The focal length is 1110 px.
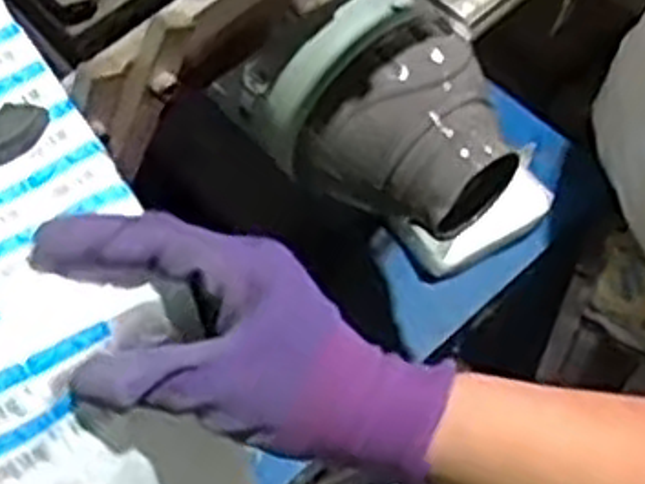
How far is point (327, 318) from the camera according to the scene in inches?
18.54

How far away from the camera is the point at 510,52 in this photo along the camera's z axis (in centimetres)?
136.4

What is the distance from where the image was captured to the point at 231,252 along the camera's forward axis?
452mm

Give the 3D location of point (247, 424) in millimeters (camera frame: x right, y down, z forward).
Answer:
(-30, 71, 446)

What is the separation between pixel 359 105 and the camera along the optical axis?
71.1 cm

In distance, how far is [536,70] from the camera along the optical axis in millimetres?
1376

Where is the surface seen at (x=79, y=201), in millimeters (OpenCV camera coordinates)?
(-103, -17, 466)

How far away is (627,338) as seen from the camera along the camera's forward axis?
1098 millimetres

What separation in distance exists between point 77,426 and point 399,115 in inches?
13.71

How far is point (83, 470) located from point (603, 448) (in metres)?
0.212

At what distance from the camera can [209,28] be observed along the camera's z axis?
1.799 ft

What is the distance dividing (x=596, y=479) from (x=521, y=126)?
63.5cm

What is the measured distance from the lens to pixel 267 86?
0.753 metres

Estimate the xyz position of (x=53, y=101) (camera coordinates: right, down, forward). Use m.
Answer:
(-0.121, -0.064, 0.493)

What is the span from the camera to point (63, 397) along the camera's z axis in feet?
1.491

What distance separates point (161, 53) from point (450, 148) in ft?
0.908
